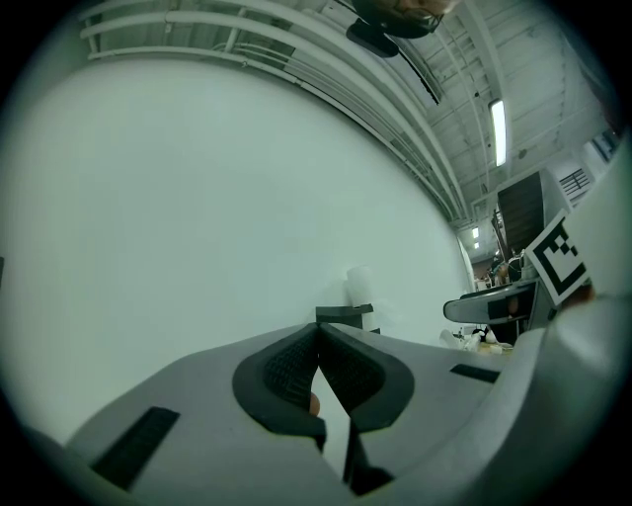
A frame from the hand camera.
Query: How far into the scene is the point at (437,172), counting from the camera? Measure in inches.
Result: 61.3 in.
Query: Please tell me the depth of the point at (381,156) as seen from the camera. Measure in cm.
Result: 118.4 cm.
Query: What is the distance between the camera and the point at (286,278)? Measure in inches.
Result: 13.8 in.
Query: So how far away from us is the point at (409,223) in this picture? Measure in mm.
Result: 960 mm.
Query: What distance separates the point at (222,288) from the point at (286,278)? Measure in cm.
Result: 14.5 cm.
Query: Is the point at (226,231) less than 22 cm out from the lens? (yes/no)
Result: No.
